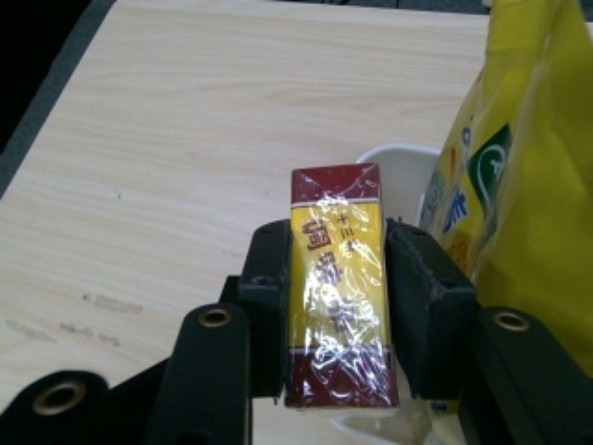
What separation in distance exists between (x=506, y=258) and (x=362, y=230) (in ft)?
0.103

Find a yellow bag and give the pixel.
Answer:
(553, 203)

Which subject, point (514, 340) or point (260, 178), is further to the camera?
point (260, 178)

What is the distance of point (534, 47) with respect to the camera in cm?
8.7

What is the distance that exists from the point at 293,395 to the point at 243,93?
31.2cm

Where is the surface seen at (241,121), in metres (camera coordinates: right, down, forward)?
(-0.046, -0.086, 0.342)

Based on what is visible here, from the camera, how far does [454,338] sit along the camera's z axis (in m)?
0.071

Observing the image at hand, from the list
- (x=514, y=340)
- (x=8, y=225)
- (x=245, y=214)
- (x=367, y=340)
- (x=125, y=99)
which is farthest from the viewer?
(x=125, y=99)

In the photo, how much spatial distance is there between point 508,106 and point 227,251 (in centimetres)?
23.6

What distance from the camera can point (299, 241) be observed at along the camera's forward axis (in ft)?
0.317

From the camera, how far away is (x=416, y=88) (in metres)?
0.329

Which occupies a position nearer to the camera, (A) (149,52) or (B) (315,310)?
(B) (315,310)

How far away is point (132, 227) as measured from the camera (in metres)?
0.318

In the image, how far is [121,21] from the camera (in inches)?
16.31

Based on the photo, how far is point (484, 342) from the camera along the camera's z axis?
6.3 cm

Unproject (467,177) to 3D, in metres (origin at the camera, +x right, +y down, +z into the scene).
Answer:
(0.040, -0.010, 0.092)

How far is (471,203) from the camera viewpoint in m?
0.091

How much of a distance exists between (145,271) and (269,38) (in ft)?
0.782
